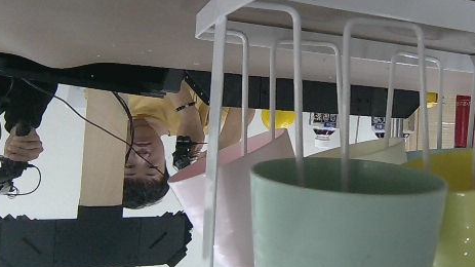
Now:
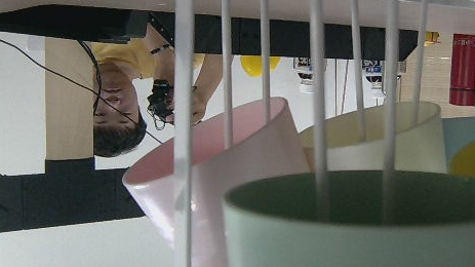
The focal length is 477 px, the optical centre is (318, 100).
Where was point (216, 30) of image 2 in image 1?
[239, 86]
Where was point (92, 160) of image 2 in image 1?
[121, 208]
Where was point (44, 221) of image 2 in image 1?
[72, 264]
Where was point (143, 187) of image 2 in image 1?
[181, 183]
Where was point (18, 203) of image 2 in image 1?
[50, 246]
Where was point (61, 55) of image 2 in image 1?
[100, 109]
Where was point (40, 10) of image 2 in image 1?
[95, 67]
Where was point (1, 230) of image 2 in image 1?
out of view
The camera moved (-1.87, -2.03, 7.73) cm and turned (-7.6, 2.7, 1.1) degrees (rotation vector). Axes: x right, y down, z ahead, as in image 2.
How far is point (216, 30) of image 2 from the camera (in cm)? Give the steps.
Match in image 1: (239, 86)
Lens distortion: small
With the camera's turn undone = (239, 86) rotated by (7.6, -2.7, -1.1) degrees = (214, 23)
Parallax in y = 23 - 30 = -7 px, too small to triangulate
Depth ≈ 57.5 cm
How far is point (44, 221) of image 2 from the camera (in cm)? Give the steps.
Match in image 1: (72, 264)
Lens distortion: small
With the camera's turn undone = (72, 264) rotated by (7.6, -2.7, -1.1) degrees = (55, 204)
Parallax in y = 204 - 221 = -17 px
Pixels from centre = 204 - 100 = 104 px
Depth = (focal length · move down - pixels from centre · move ahead) / parallax = (477 · (-2.03) - 104 · 7.73) / (-17) = (-968.31 - 803.92) / (-17) = -1772.23 / (-17) = 104.2 cm
